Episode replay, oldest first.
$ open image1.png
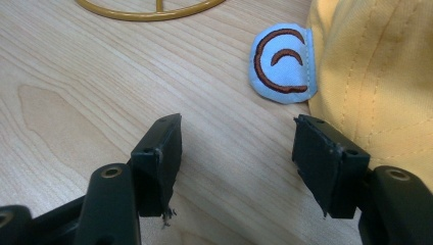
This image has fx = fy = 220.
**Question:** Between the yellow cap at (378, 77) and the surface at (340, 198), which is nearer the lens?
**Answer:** The surface at (340, 198).

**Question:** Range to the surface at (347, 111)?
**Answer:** 9.8 cm.

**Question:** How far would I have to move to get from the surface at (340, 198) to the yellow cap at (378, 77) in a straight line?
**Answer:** 5.4 cm.

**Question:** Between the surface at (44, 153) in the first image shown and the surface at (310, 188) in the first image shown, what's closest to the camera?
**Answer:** The surface at (310, 188) in the first image shown.

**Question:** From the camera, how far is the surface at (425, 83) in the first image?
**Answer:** 8.2 cm.

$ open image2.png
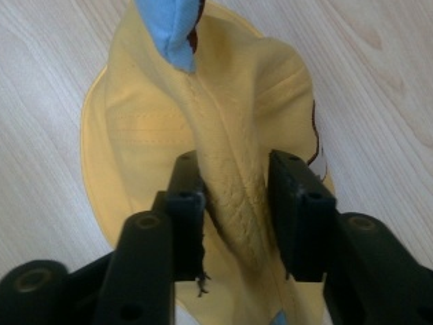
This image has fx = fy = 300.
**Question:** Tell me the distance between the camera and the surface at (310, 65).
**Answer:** 21.5 cm.

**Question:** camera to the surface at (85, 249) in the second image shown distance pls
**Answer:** 21.0 cm.

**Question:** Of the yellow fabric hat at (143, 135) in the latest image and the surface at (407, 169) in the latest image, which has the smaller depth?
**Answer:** The yellow fabric hat at (143, 135) in the latest image.

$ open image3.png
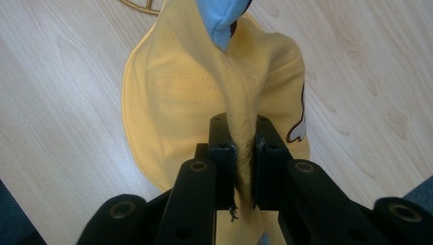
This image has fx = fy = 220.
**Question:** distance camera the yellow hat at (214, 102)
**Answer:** 12.6 cm.

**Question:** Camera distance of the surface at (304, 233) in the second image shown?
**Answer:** 7.7 cm.

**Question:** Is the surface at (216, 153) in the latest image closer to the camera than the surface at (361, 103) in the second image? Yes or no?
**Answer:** Yes.

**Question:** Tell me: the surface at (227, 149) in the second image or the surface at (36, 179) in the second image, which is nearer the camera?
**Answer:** The surface at (227, 149) in the second image.

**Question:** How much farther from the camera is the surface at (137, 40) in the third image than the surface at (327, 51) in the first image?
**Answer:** 14.7 cm.

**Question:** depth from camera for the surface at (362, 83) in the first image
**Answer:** 9.2 cm.

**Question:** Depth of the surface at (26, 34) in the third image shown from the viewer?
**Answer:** 23.1 cm.

